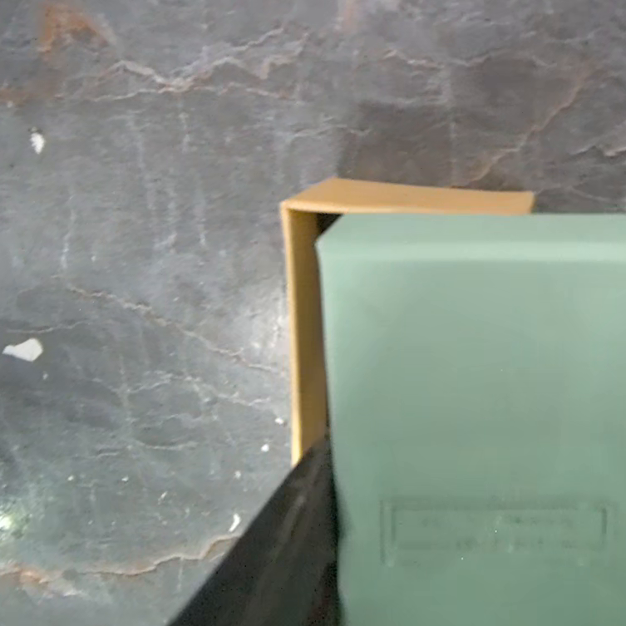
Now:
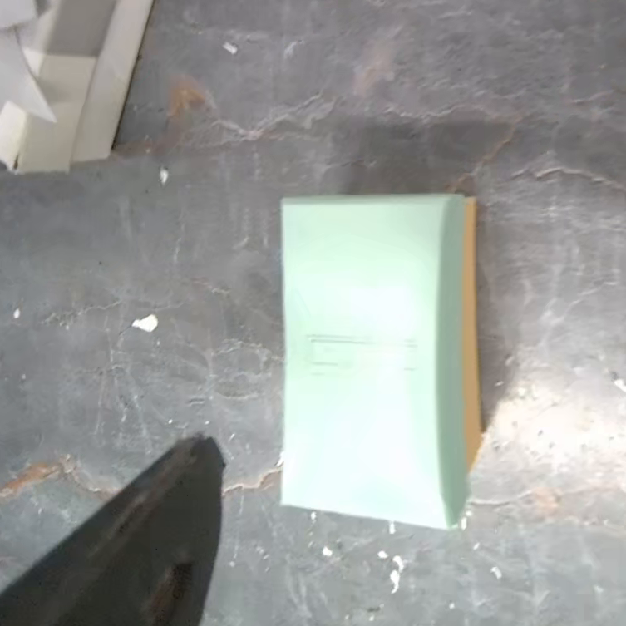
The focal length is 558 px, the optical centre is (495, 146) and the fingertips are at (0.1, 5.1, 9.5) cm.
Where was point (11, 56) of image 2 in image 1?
out of view
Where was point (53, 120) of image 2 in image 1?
out of view
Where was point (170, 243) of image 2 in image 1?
[54, 239]
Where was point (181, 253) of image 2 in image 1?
[73, 254]
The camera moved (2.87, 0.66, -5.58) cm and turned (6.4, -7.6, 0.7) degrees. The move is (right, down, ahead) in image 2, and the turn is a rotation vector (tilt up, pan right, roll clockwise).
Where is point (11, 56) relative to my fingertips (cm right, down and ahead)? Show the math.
Same point in image 1: out of view, so can't triangulate
Depth by eye ≈ 17.3 cm
Right of the camera ≈ -15.0 cm
Down from the camera ≈ -2.6 cm
From the fingertips = (right, down, depth) − fingertips = (-15.0, -2.6, 17.3) − (0.1, 5.1, 9.5) = (-15.1, -7.7, 7.8) cm
Would closing now pinch that exact spot? no
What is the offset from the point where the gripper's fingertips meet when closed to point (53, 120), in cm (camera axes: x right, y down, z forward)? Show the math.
Same point in image 1: out of view, so can't triangulate
Depth by eye ≈ 17.9 cm
Right of the camera = (x − centre x) × depth ÷ focal length = (53 − 495) × 17.9 ÷ 558 = -14.2 cm
Down from the camera = (y − centre y) × depth ÷ focal length = (120 − 146) × 17.9 ÷ 558 = -0.8 cm
From the fingertips = (right, down, depth) − fingertips = (-14.2, -0.8, 17.9) − (0.1, 5.1, 9.5) = (-14.3, -5.9, 8.4) cm
Would closing now pinch that exact spot? no
